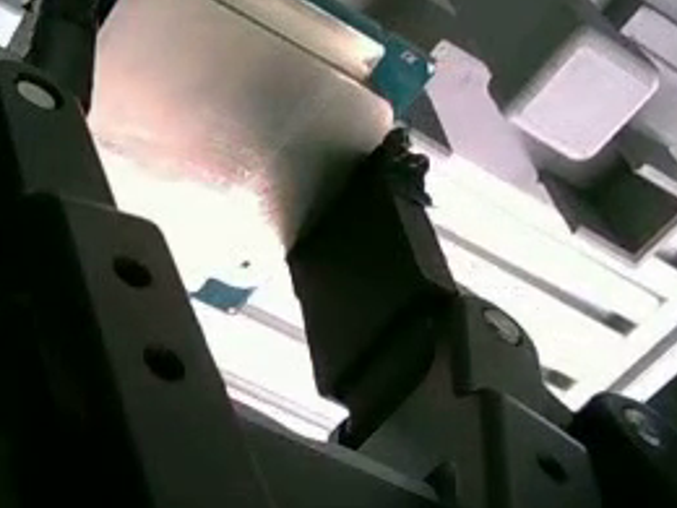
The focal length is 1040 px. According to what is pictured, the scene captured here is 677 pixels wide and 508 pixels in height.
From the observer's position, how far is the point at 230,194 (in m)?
0.148

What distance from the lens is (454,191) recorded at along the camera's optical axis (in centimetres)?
44.9

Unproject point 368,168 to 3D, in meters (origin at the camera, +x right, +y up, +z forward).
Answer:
(0.004, 0.012, 0.152)

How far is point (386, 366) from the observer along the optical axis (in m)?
0.132

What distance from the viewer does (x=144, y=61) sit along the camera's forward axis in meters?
0.136

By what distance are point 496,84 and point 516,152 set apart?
169 mm

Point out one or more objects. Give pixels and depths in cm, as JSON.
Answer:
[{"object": "cpu", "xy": [243, 118], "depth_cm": 14.5}]

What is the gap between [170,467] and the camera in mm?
69

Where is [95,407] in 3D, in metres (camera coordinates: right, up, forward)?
(-0.017, -0.011, 0.073)

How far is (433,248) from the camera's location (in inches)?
5.48

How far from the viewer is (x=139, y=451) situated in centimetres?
6.8

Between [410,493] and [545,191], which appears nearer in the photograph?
[410,493]

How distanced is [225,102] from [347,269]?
0.029m

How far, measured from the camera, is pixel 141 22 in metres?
0.134

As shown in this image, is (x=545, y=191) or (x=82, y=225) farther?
(x=545, y=191)

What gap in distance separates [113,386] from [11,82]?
1.82 inches

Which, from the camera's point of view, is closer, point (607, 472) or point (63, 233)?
point (63, 233)
